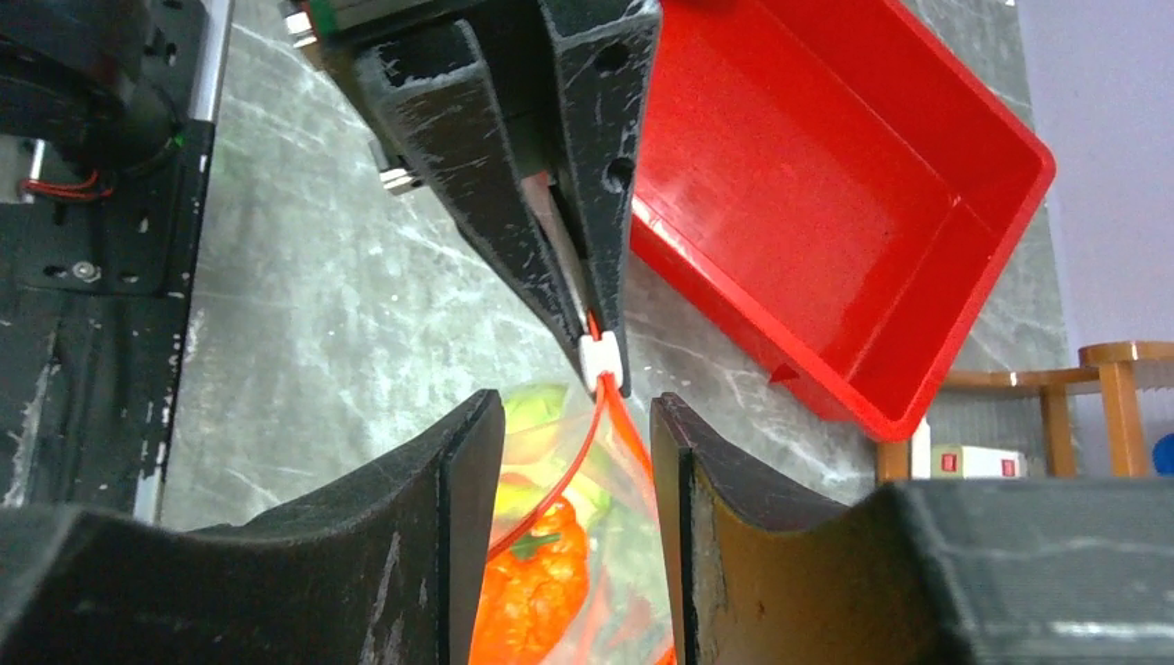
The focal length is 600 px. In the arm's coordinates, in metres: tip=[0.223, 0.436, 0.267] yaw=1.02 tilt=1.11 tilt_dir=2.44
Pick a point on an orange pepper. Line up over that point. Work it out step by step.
Orange pepper: at (536, 582)
Spot straight below the gripper: (479, 440)
Offset right in the image ≈ 0.010 m
Offset up in the image ≈ -0.061 m
Image right, in the arm's axes = (cos(yaw), sin(yaw)) = (cos(1.02), sin(1.02)) = (0.523, 0.852)
Image up, in the arm's axes = (-sin(yaw), cos(yaw)) = (-0.852, 0.523)
Move = offset right · image right + offset up · image up = 0.010 · (0.523, 0.852) + (-0.061) · (-0.852, 0.523) = (0.057, -0.023) m
New position = tip + move = (0.223, 0.436) + (0.057, -0.023) = (0.280, 0.413) m
Length of the move = √(0.057² + (-0.023)²) = 0.061 m
Already lined up (within 0.02 m)? 0.061 ≥ 0.02, so no
